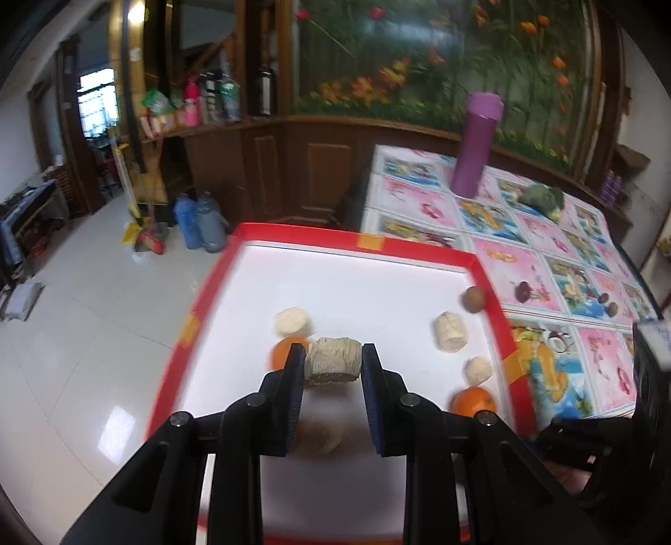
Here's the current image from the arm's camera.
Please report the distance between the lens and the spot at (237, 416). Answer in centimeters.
I'd estimate 6.8 cm.
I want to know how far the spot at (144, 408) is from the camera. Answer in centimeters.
The camera is 79.3 cm from the spot at (144, 408).
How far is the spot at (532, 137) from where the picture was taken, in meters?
About 0.978 m.
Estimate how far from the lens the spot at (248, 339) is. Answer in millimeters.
I'd say 190 mm.
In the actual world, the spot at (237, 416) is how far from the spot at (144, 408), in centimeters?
Around 117.6 cm.
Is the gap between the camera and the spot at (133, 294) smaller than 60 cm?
No
